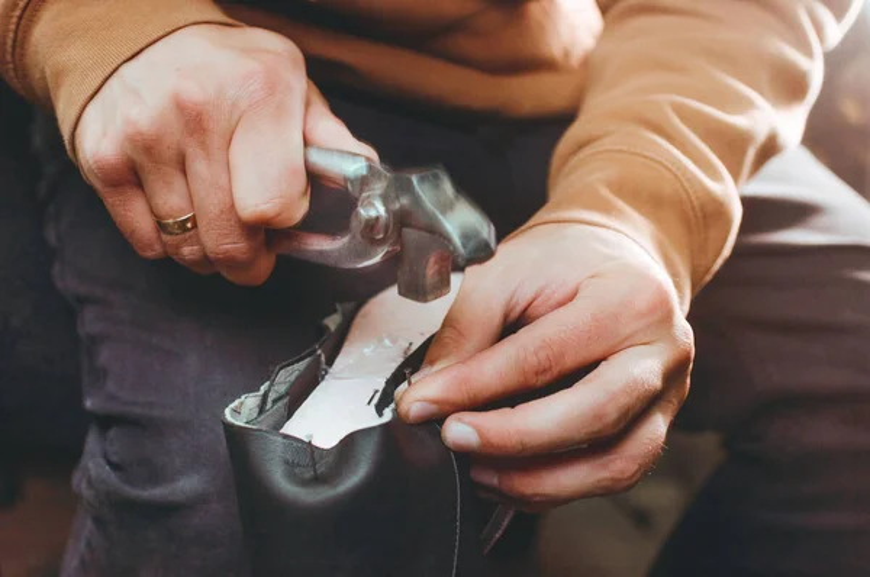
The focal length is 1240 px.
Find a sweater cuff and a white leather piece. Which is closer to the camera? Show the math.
Sweater cuff: pixel (647, 210), depth ≈ 52.7 cm
White leather piece: pixel (367, 366), depth ≈ 47.8 cm
Depths: 47.8 < 52.7
Answer: white leather piece
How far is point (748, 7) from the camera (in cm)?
59.5
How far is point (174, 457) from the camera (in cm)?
49.9
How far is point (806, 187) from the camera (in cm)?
62.6
